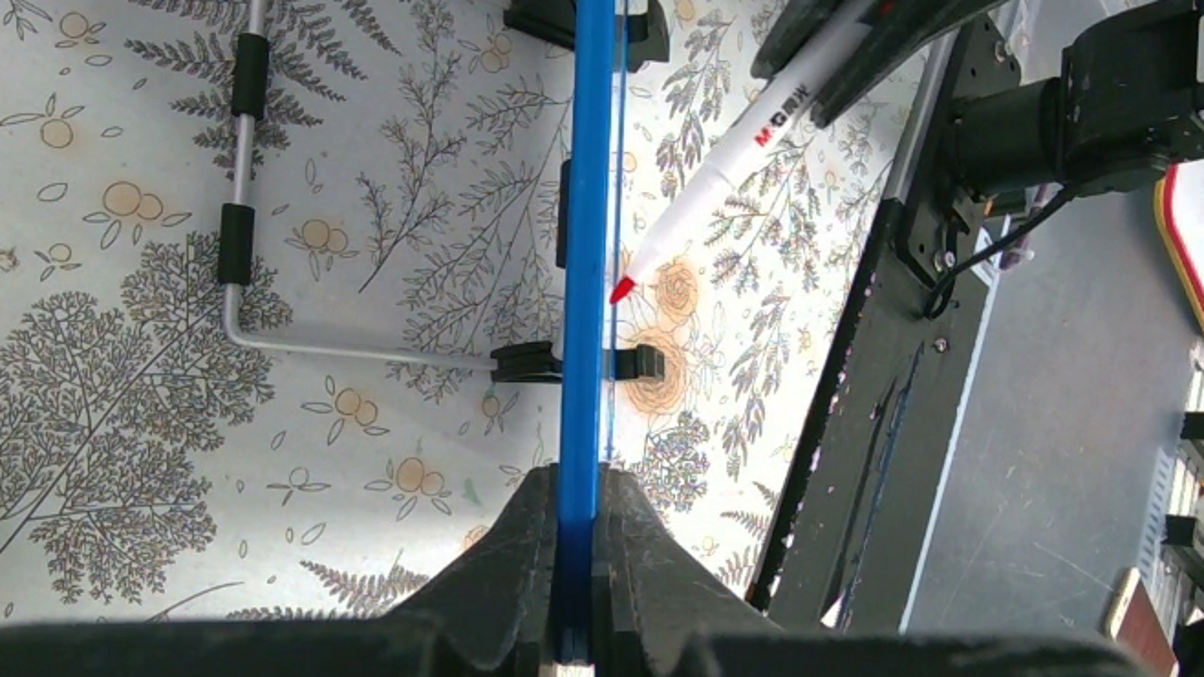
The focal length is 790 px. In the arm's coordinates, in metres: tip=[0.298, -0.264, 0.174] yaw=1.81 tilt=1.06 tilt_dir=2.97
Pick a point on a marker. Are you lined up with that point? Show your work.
Marker: pixel (780, 107)
Going straight down, the gripper lands at: (328, 464)
Error right in the image ≈ 0.038 m
Error up in the image ≈ 0.078 m
Image right, in the arm's axes = (cos(yaw), sin(yaw)) = (cos(1.81), sin(1.81)) = (-0.237, 0.972)
Image up, in the arm's axes = (-sin(yaw), cos(yaw)) = (-0.972, -0.237)
Move = error right · image right + error up · image up = 0.038 · (-0.237, 0.972) + 0.078 · (-0.972, -0.237) = (-0.085, 0.018) m
Goal = tip + move = (0.298, -0.264) + (-0.085, 0.018) = (0.213, -0.246) m
Length of the move = √((-0.085)² + 0.018²) = 0.087 m
Lined up (within 0.02 m)? 0.087 ≥ 0.02, so no
